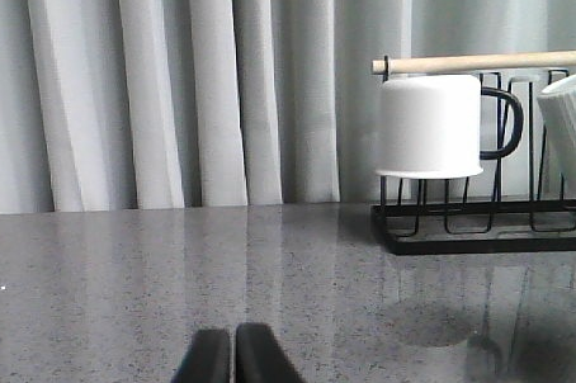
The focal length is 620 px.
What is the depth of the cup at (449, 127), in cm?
53.6
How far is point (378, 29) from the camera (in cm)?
77.9
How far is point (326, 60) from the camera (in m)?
0.781
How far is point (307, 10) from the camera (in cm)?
77.5
